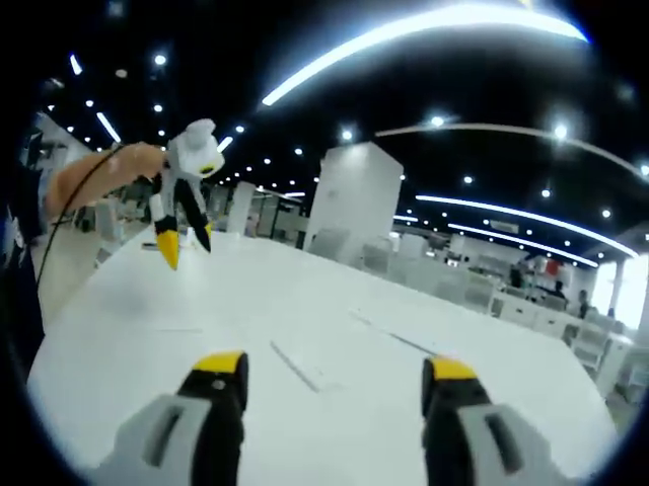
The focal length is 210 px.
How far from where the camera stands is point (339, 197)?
332.9 centimetres

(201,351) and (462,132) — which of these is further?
(462,132)

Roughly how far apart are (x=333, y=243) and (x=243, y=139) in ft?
10.860

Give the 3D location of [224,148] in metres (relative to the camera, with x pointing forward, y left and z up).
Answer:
(4.039, 2.504, 2.574)

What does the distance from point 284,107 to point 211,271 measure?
3150 millimetres

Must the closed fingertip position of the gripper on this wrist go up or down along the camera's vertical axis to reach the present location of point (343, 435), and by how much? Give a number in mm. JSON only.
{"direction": "down", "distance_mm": 97}

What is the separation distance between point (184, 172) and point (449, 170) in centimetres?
442.8

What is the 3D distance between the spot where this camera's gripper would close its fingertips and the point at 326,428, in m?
0.096

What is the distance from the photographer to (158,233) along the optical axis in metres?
0.194

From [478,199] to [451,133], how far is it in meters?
2.521

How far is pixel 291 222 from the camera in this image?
16.343ft

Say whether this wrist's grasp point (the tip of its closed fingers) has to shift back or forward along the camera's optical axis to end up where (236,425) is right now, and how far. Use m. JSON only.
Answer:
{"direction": "back", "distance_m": 0.070}

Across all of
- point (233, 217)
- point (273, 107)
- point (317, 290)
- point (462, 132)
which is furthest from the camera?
point (233, 217)

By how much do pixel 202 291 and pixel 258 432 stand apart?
1.098ft

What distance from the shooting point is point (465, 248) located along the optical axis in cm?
502.0

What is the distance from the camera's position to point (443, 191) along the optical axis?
4446mm

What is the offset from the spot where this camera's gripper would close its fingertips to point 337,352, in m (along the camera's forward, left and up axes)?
(0.162, 0.004, -0.082)

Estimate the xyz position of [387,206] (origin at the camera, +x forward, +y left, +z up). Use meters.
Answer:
(3.550, -0.972, 0.911)

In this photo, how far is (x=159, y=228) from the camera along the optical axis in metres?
0.194

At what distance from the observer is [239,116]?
111.49 inches

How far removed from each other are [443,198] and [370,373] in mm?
5289

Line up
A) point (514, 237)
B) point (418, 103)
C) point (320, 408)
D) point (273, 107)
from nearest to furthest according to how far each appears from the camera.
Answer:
1. point (320, 408)
2. point (418, 103)
3. point (273, 107)
4. point (514, 237)

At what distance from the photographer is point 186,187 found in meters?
0.262

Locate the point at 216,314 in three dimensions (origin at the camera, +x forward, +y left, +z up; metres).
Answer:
(0.302, 0.187, -0.091)

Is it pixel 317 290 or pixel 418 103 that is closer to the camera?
pixel 317 290

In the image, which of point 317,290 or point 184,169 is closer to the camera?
point 184,169

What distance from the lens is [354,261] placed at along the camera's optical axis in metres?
3.063
